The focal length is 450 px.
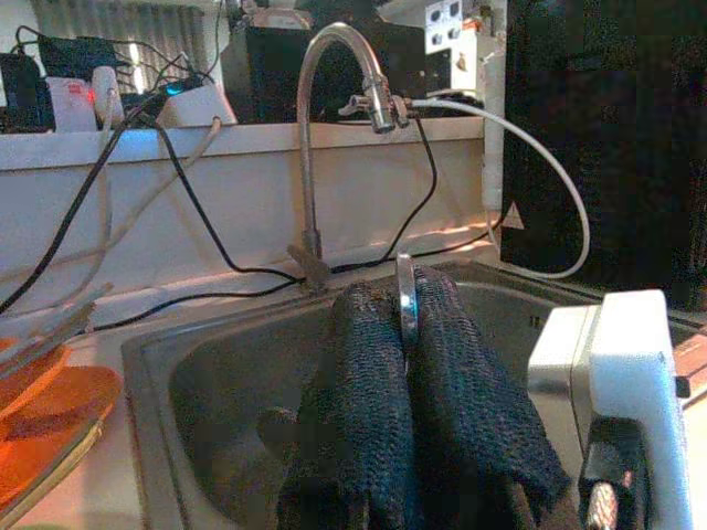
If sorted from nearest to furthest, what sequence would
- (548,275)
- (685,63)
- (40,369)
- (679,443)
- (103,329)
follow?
(679,443), (40,369), (685,63), (103,329), (548,275)

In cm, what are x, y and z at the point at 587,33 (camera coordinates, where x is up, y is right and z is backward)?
(27.6, 26.8, -51.3)

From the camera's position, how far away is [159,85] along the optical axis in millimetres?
525

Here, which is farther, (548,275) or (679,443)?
(548,275)

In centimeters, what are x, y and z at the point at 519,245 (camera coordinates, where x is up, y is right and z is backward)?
(3.3, 24.0, -66.0)

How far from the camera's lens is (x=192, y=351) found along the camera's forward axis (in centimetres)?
48.4

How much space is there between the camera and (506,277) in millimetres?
649

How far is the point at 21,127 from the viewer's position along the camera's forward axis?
48.6 cm

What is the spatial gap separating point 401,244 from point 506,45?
33.2cm

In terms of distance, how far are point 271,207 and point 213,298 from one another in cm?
14.7

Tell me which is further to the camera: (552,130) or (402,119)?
(552,130)

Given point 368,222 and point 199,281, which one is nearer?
point 199,281

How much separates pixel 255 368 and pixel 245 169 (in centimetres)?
25.7

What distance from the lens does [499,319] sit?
0.618m

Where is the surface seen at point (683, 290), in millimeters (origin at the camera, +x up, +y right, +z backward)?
(-26, 364, -493)

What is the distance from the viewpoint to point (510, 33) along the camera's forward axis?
1.963 feet

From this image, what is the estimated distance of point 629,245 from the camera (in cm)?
52.9

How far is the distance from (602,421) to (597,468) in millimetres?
15

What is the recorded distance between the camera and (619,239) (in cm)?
53.6

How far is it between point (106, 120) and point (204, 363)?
0.933 ft

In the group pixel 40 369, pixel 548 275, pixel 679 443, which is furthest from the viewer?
pixel 548 275

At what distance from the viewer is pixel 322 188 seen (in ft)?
2.123

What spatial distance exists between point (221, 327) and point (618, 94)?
1.760ft
